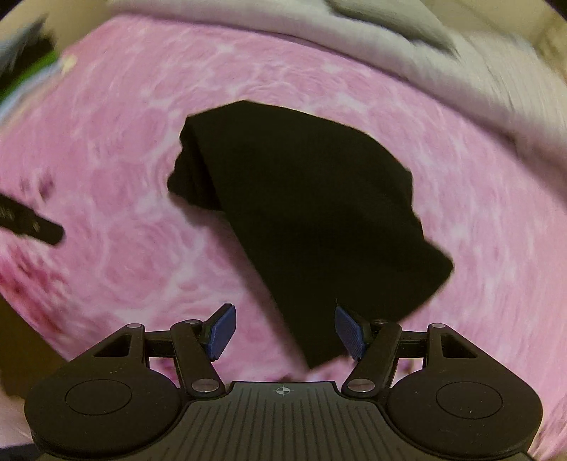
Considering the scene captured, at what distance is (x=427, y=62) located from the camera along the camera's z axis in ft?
1.541

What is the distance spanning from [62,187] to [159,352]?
0.449m

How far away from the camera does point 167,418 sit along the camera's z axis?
44 millimetres

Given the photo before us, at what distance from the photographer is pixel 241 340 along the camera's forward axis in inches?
11.48

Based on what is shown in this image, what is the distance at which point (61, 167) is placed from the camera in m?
0.354

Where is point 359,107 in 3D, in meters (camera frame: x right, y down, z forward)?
(0.162, -0.291, 0.486)

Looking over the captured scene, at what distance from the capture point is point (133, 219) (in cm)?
33.7

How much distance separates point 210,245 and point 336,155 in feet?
0.640

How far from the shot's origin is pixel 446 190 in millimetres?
429

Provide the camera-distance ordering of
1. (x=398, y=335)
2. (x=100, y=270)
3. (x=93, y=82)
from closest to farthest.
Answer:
(x=398, y=335) < (x=100, y=270) < (x=93, y=82)

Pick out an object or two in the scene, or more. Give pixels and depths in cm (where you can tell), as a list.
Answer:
- grey quilt [443,60]: 45.5 cm
- black garment [304,220]

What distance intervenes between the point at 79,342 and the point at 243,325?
234 millimetres

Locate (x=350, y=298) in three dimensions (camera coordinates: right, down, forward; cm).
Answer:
(7.7, 5.8, 29.0)

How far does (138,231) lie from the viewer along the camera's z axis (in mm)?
332

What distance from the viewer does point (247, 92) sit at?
475 millimetres

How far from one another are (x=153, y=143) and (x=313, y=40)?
535mm

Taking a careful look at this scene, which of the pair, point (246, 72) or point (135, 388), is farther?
point (246, 72)

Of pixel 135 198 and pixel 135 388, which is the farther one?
pixel 135 198
